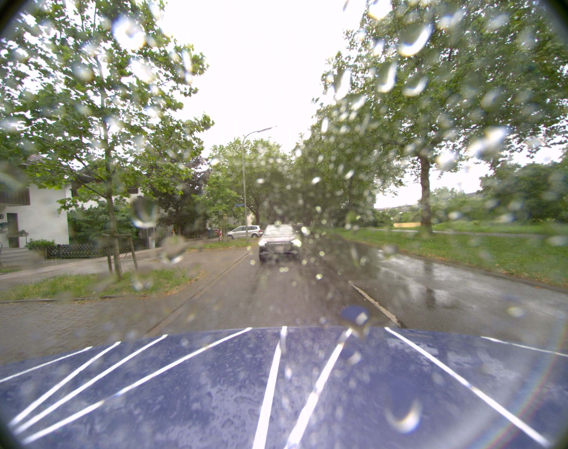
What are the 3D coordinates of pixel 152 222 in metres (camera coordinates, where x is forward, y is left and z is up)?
(24.72, 16.46, 0.50)

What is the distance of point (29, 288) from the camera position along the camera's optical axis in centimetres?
563

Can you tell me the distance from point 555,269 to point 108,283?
1185cm

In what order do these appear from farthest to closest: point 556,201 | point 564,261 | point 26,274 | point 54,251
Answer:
point 556,201
point 54,251
point 26,274
point 564,261

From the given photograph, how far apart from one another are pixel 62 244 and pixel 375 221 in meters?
51.7

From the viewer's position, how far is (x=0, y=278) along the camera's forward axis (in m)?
7.69

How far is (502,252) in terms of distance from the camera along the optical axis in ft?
23.9

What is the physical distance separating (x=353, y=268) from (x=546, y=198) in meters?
25.3

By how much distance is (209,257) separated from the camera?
1160cm

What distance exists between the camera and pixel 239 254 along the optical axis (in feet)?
38.7

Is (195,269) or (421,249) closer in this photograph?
(195,269)

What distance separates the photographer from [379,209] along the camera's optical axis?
2084 inches

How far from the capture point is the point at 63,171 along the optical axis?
5.14 m

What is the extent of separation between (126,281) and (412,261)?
10.7 metres

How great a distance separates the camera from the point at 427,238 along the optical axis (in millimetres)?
12713

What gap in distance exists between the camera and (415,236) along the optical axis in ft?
45.6

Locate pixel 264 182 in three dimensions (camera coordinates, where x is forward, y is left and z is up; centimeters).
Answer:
(2872, 299, 637)

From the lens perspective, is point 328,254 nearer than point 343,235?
Yes

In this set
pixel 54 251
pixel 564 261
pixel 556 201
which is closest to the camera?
pixel 564 261

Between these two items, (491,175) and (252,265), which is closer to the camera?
(252,265)

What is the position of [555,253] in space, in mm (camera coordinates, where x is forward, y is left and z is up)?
(6278, -8514, -857)

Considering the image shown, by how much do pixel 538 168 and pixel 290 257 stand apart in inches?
1117

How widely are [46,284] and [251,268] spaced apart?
620cm
